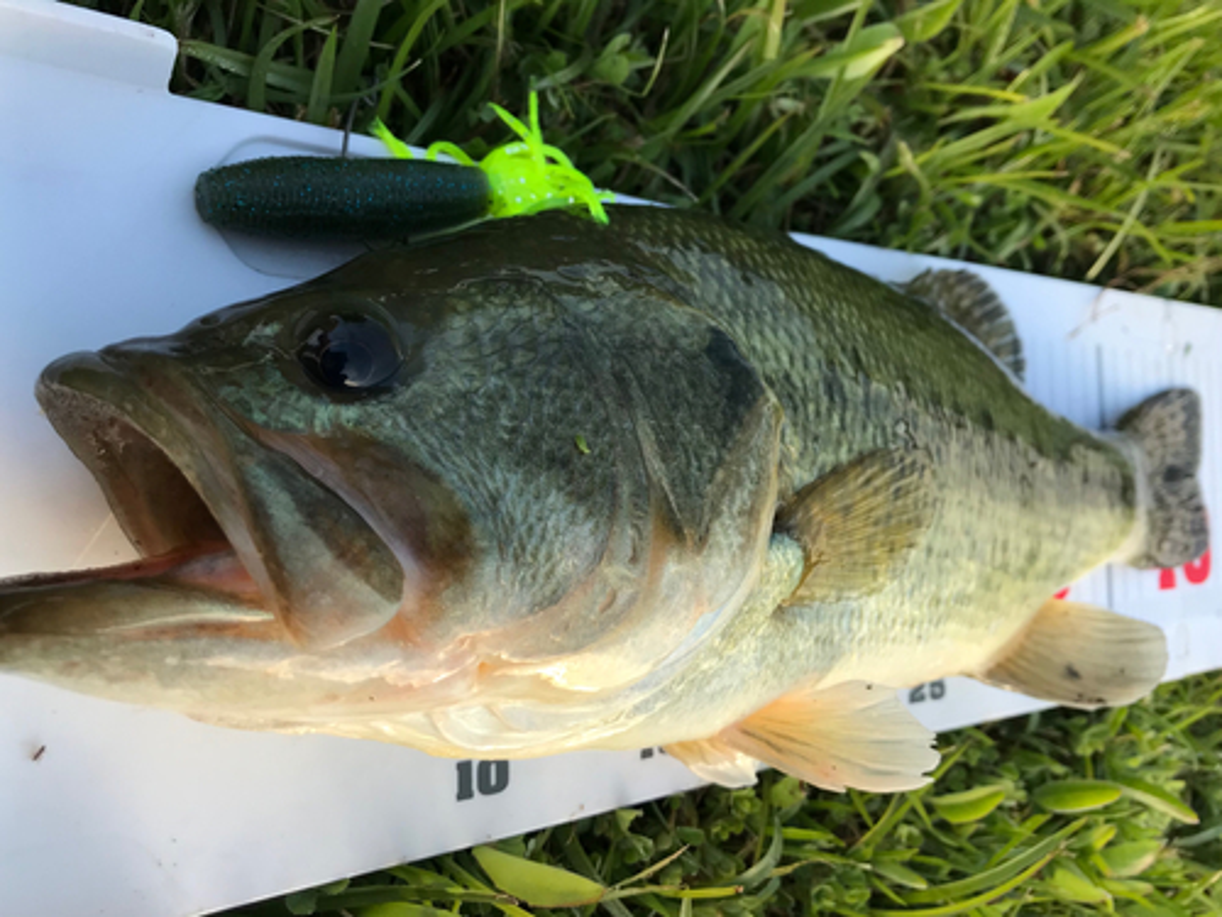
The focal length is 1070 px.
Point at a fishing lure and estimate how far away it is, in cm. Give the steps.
Position in the image: (397, 187)
Endpoints: (196, 201), (607, 191)
Span in the image = sqrt((607 - 196)**2 + (201 - 191)**2) = 411 px
Physical span ~ 9.0 cm
Depth = focal length * physical span / span in the image = 1070 * 9.0 / 411 = 23.4 cm
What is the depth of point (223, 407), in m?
0.171
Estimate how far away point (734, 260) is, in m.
0.239
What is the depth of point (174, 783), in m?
0.242
